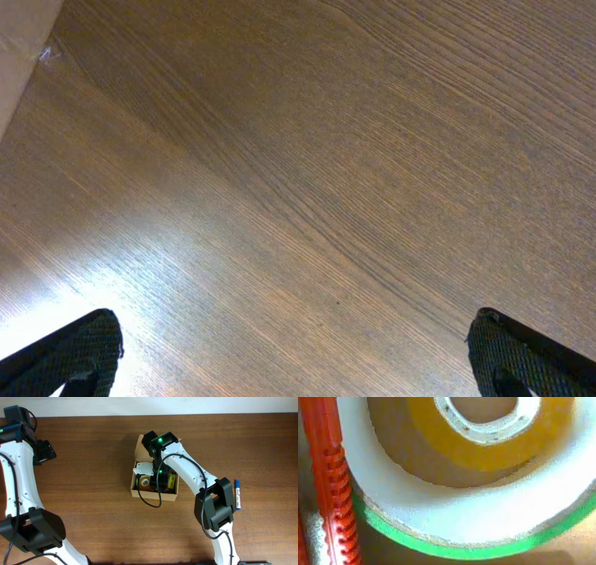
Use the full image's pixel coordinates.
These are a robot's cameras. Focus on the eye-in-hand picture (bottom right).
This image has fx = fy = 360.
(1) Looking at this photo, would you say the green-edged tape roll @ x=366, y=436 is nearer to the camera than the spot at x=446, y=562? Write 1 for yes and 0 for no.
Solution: 1
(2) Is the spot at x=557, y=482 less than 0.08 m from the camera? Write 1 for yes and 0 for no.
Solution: 0
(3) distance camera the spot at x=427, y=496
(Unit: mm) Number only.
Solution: 138
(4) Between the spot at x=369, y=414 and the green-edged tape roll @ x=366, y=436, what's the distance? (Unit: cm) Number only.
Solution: 1
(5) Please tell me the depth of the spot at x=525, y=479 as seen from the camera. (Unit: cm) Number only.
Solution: 14
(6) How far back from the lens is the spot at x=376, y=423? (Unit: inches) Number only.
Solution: 6
